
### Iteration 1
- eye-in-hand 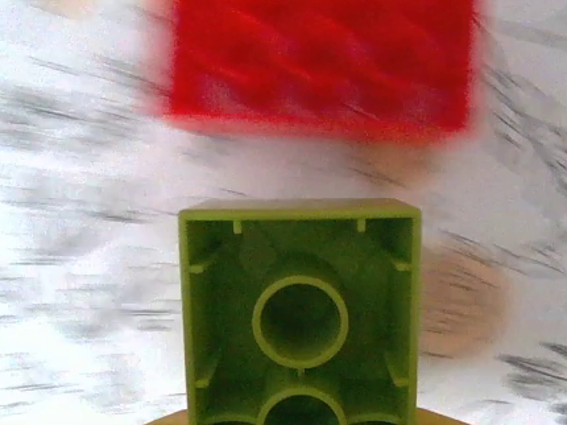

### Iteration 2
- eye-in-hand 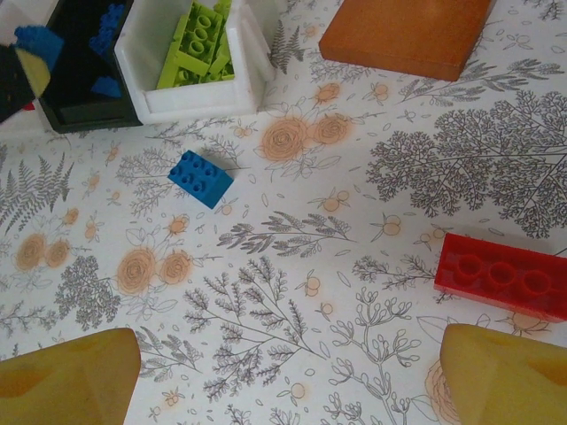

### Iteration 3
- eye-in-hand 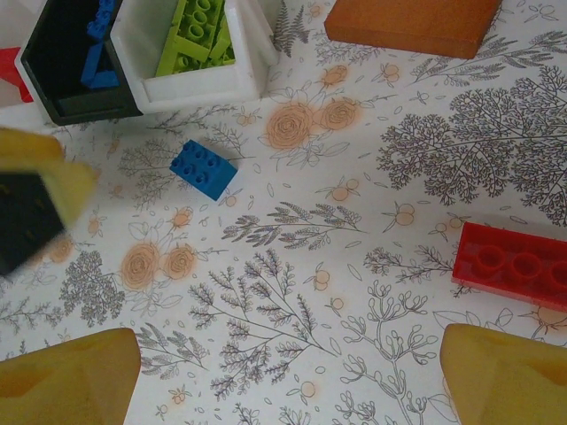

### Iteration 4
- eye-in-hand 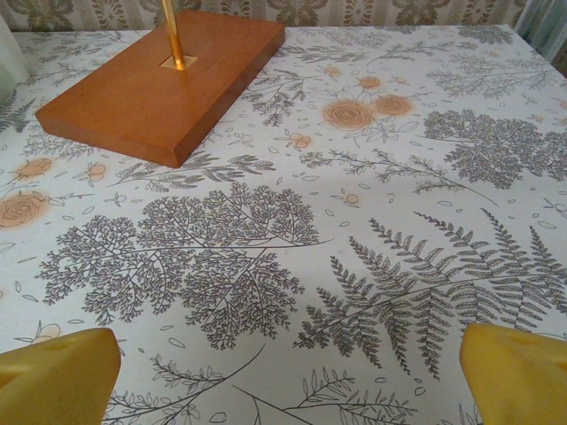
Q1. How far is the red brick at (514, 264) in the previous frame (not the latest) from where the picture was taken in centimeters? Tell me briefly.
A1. Approximately 17.4 cm.

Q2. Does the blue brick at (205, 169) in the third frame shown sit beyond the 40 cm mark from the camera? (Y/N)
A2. N

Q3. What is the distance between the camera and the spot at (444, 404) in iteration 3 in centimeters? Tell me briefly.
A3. It's roughly 18.4 cm from the lens.

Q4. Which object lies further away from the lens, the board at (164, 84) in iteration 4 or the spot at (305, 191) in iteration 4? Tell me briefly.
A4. I'd go with the board at (164, 84) in iteration 4.

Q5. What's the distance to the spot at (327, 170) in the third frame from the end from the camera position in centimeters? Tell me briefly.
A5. 27.3 cm or so.

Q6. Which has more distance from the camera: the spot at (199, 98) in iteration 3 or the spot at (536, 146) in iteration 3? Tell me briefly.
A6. That would be the spot at (199, 98) in iteration 3.

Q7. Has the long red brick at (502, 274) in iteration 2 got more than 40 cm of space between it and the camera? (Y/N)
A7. N

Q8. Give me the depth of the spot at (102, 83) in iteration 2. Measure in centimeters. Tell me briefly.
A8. About 36.7 cm from the camera.

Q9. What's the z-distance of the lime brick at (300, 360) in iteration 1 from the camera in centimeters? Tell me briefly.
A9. Maybe 7.1 cm.

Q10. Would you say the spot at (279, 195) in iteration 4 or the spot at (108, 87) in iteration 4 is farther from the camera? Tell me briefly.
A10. The spot at (108, 87) in iteration 4, it's more distant.

